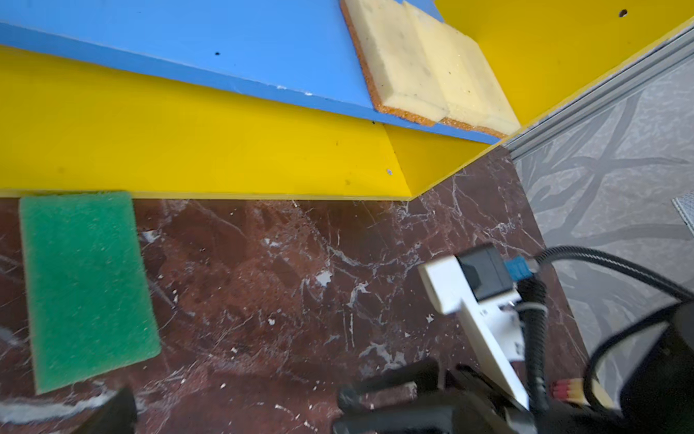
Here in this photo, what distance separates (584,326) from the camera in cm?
76.1

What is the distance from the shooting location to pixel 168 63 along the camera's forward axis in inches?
6.57

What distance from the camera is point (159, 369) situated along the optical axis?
0.23 metres

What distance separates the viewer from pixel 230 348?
0.27 metres

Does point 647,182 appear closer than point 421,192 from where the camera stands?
No

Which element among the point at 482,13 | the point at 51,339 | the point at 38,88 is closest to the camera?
the point at 51,339

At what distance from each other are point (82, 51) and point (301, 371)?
267mm

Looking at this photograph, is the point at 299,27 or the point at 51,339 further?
the point at 299,27

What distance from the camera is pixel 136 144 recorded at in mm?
272

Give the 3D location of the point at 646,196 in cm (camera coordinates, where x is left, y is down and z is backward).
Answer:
(-54.0, -3.6, -73.8)

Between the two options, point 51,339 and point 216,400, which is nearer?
point 51,339

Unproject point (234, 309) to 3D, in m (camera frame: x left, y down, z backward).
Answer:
(0.097, 0.074, -0.285)

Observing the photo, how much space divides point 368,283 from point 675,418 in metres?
0.25

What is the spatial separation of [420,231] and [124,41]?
0.42m

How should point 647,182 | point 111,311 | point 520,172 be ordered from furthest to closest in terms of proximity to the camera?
point 520,172
point 647,182
point 111,311

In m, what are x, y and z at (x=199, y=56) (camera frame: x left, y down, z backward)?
(0.082, -0.082, -0.180)

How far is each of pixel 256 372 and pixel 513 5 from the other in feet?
1.45

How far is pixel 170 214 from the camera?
0.918 feet

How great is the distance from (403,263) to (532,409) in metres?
0.24

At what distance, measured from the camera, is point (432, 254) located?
505 millimetres

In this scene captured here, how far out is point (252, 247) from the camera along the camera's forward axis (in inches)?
12.60

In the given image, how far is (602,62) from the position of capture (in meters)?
0.36

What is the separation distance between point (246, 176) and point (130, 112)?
116 mm
